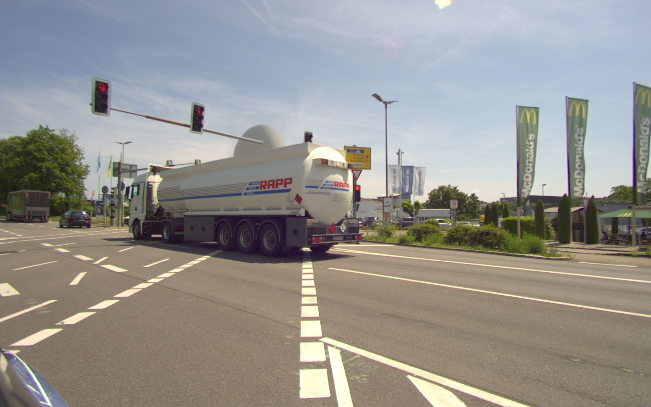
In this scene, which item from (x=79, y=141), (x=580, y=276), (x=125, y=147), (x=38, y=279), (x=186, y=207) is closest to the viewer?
(x=38, y=279)

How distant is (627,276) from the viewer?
958 cm

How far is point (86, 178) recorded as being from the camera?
7836 centimetres

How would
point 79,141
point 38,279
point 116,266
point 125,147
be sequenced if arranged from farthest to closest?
point 79,141 > point 125,147 > point 116,266 > point 38,279

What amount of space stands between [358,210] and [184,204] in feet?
29.0

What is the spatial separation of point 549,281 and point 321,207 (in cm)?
574

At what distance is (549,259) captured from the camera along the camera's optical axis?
12.3 meters

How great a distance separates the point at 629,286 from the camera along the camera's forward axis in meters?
7.74

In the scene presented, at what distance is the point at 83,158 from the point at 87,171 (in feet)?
14.3

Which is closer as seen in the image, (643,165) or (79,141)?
(643,165)

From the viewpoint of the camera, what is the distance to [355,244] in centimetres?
1019

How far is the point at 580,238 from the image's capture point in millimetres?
24408

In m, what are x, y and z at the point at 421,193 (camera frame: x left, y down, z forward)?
(-12.29, -1.20, 45.46)

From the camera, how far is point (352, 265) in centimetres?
1064

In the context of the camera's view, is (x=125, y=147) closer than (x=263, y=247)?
No

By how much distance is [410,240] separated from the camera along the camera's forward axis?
59.5ft

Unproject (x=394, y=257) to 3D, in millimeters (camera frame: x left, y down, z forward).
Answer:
(-2604, 1997, 13493)

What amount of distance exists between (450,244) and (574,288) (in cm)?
878

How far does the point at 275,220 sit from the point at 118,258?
5.72 meters

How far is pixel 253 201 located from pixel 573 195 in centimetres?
2094

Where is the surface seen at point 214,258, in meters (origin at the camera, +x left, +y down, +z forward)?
(3.78, 1.82, 11.97)

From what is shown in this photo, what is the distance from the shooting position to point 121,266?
10.2 m

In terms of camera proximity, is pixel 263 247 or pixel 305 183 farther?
pixel 263 247
